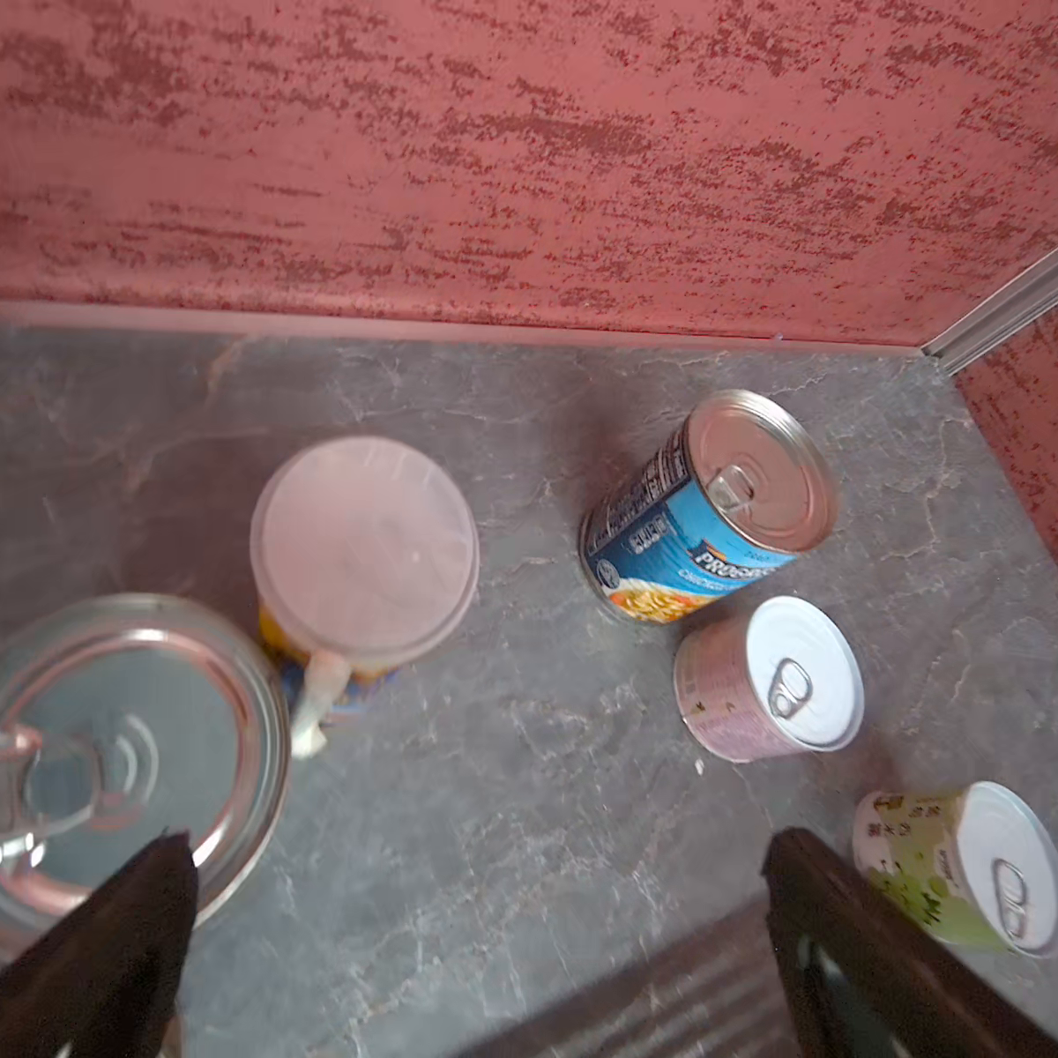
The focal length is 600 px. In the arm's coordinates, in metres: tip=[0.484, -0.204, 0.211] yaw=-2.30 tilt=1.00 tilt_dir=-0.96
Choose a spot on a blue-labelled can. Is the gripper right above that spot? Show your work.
Blue-labelled can: pixel (699, 512)
Going straight down, the gripper lands at: (329, 863)
Gap right in the picture: about 0.141 m
Gap up in the picture: about 0.134 m
Picture right, in the arm's axes = (cos(yaw), sin(yaw)) = (cos(-2.30), sin(-2.30)) = (-0.666, -0.746)
Picture up, in the arm's axes = (-sin(yaw), cos(yaw)) = (0.746, -0.666)
Move = gap right * picture right + gap up * picture up = 0.141 * (-0.666, -0.746) + 0.134 * (0.746, -0.666) = (0.006, -0.194) m
Target = tip + move = (0.484, -0.204) + (0.006, -0.194) = (0.490, -0.398) m
Distance to move = sqrt(0.006^2 + (-0.194)^2) = 0.194 m
Lined up (within 0.02 m)? 0.194 >= 0.02, so no
